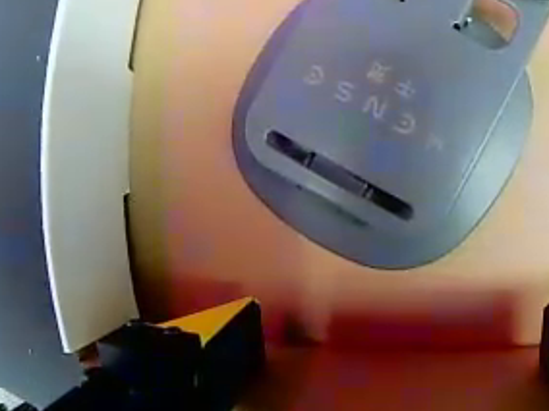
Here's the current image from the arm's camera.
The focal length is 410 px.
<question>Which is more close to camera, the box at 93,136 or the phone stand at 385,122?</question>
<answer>the phone stand</answer>
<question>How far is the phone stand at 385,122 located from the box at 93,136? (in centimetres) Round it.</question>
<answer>approximately 9 centimetres</answer>
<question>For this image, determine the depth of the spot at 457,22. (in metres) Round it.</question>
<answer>approximately 0.08 metres</answer>
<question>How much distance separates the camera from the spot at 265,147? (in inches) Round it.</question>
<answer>approximately 4 inches</answer>
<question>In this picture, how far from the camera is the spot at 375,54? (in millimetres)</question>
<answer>approximately 89 millimetres</answer>
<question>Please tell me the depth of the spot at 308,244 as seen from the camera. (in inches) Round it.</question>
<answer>approximately 5 inches</answer>
